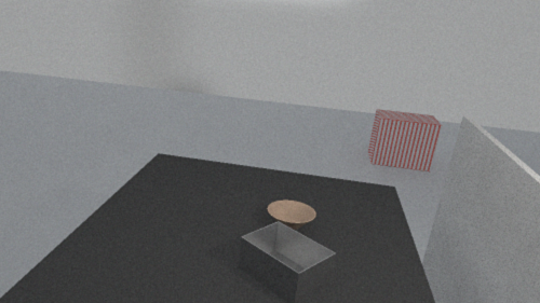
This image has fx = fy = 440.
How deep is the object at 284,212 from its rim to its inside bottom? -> 43 mm
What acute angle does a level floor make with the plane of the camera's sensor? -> 71 degrees
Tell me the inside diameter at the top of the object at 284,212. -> 132 mm
